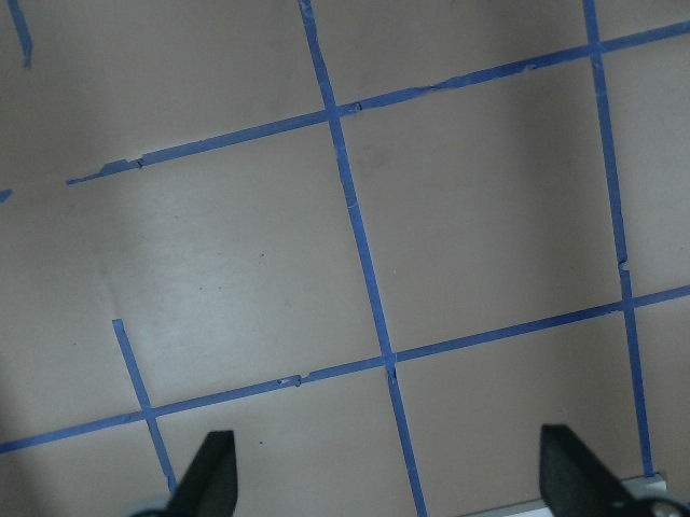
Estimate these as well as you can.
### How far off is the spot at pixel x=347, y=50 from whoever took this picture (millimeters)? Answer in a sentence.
The distance between the lens and the spot at pixel x=347, y=50 is 434 millimeters.

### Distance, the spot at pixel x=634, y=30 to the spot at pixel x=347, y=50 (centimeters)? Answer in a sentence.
The distance separating the spot at pixel x=634, y=30 and the spot at pixel x=347, y=50 is roughly 25 centimeters.

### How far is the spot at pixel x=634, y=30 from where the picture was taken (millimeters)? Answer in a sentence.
Relative to the camera, the spot at pixel x=634, y=30 sits at a depth of 434 millimeters.

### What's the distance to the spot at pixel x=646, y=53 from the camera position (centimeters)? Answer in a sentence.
The camera sees the spot at pixel x=646, y=53 at a depth of 44 centimeters.

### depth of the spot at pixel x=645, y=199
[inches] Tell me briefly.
The depth of the spot at pixel x=645, y=199 is 18 inches.

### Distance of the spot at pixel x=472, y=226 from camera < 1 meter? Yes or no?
Yes.

